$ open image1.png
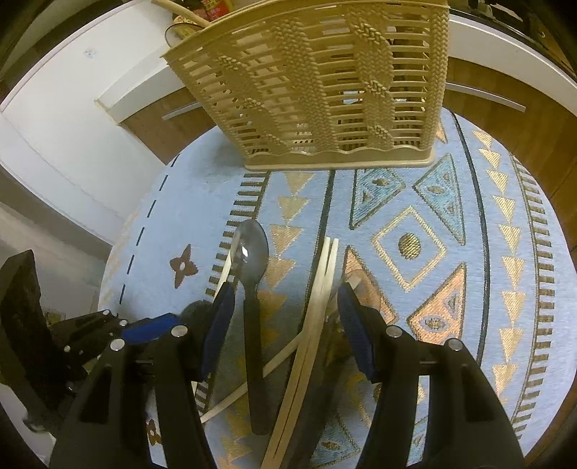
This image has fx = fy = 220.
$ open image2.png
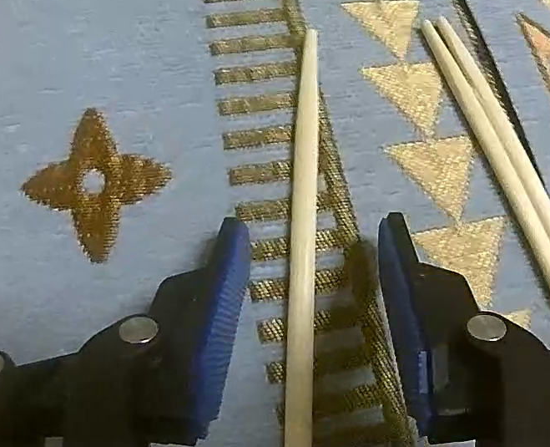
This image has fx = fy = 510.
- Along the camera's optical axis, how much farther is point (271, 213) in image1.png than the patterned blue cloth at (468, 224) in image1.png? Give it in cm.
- 6.2 cm
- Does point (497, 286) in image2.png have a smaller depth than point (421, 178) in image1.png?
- yes
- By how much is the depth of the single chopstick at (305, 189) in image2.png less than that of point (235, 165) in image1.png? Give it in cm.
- 9.4 cm
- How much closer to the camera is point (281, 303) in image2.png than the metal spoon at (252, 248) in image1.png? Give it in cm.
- 4.0 cm
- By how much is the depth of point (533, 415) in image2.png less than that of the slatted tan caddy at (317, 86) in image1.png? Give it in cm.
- 4.9 cm
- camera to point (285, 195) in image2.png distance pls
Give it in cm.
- 14.1 cm
